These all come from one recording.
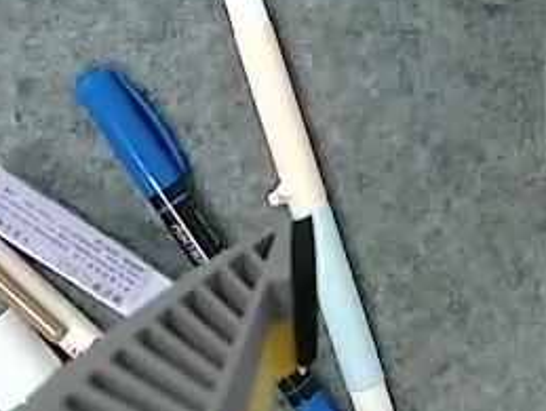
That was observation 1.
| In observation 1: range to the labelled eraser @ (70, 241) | 27.0 cm |
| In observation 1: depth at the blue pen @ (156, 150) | 27.8 cm |
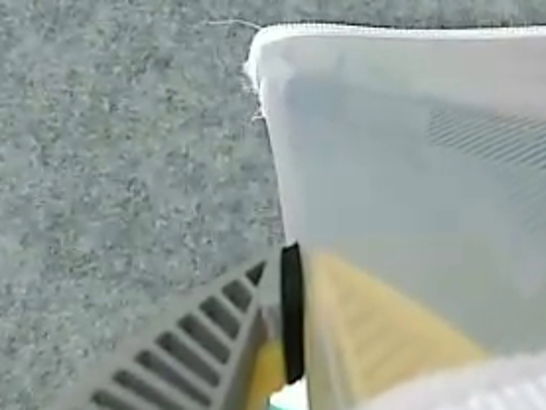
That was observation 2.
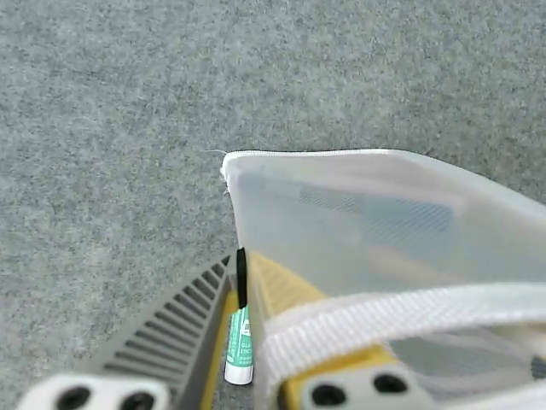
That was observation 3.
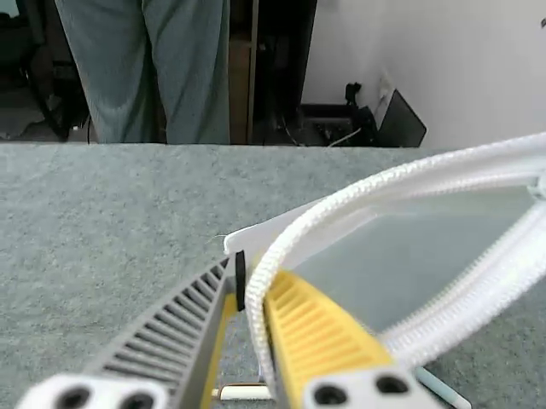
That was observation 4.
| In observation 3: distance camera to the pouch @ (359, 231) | 18.8 cm |
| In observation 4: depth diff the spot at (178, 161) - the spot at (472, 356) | 17.0 cm |
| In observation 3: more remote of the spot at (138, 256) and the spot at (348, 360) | the spot at (138, 256) |
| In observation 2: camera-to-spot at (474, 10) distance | 29.6 cm |
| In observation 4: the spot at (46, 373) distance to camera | 34.2 cm |
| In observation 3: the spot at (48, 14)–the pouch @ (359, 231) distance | 24.9 cm |
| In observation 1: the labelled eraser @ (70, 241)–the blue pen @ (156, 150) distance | 3.4 cm |
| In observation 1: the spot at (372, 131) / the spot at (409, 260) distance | 4.2 cm |
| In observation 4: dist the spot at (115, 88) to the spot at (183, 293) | 96.9 cm |
